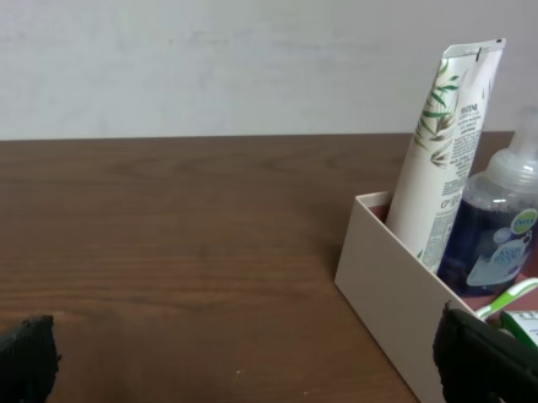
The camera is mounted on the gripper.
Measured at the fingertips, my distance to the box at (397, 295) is 21.1 cm.
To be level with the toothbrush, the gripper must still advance 21.1 cm.
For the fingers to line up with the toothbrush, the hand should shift 25.7 cm right.
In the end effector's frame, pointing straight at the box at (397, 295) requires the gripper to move down.
